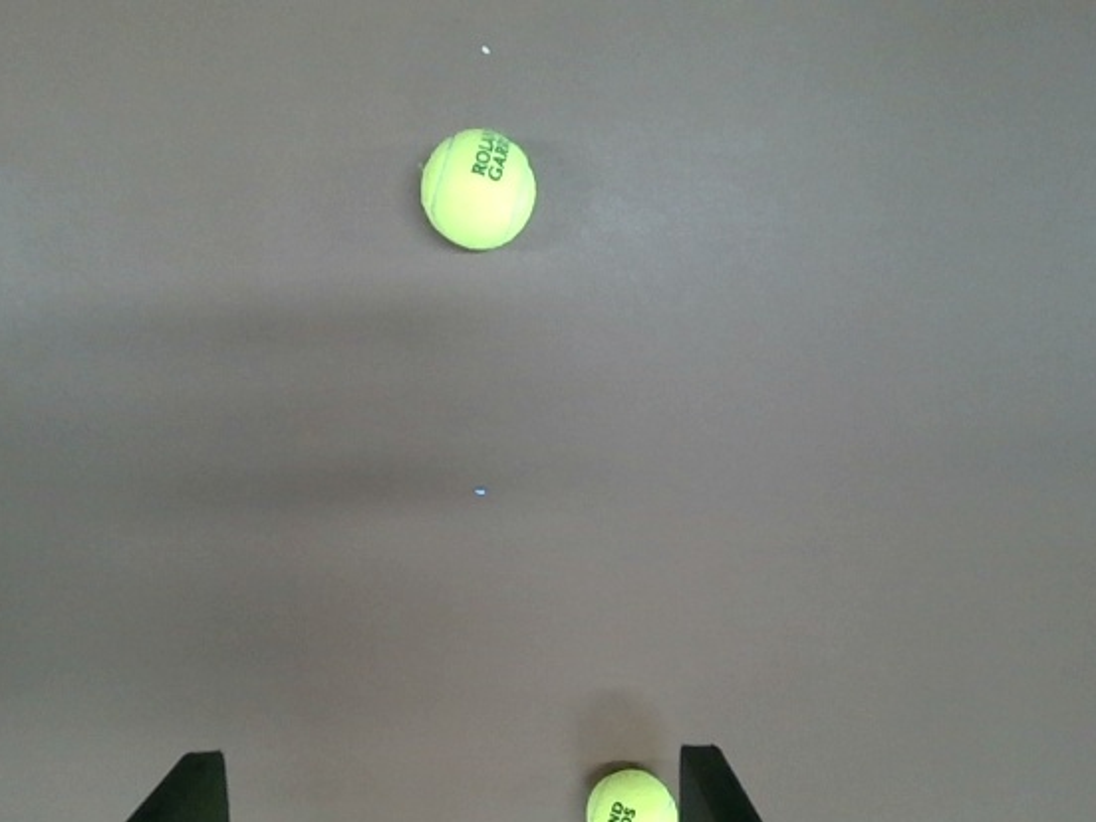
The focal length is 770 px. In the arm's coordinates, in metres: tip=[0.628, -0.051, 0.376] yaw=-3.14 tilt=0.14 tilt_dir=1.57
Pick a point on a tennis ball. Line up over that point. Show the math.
Tennis ball: pixel (475, 179)
Spot straight below the gripper: (483, 426)
Offset right in the picture ≈ -0.001 m
Offset up in the picture ≈ 0.153 m
Picture right, in the arm's axes = (cos(yaw), sin(yaw)) = (cos(-3.14), sin(-3.14)) = (-1.000, -0.002)
Picture up, in the arm's axes = (-sin(yaw), cos(yaw)) = (0.002, -1.000)
Move = offset right · picture right + offset up · picture up = -0.001 · (-1.000, -0.002) + 0.153 · (0.002, -1.000) = (0.001, -0.153) m
Goal = tip + move = (0.628, -0.051) + (0.001, -0.153) = (0.629, -0.204) m
Distance to move = √(0.001² + (-0.153)²) = 0.153 m
Lined up already (within 0.02 m)? 0.153 ≥ 0.02, so no
